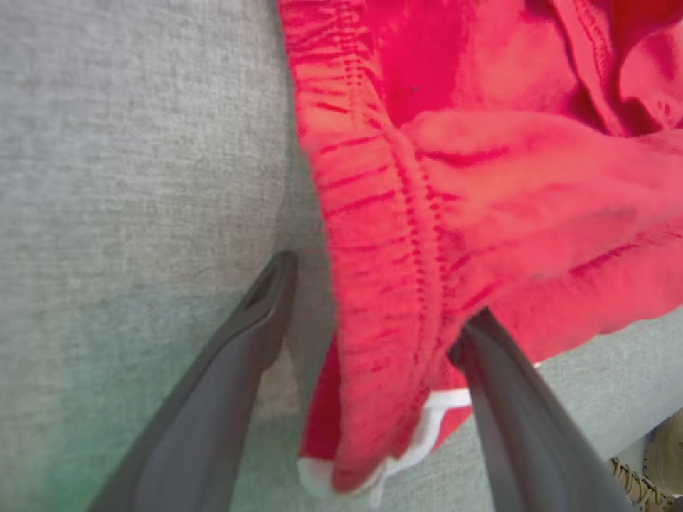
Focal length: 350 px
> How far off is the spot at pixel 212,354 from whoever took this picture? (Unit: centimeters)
7.1 cm.
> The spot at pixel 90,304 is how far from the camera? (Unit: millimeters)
73 mm.
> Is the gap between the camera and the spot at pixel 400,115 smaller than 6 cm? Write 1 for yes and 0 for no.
0
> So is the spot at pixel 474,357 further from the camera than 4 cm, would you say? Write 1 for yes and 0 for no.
1
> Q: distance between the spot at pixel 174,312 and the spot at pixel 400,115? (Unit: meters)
0.077 m.
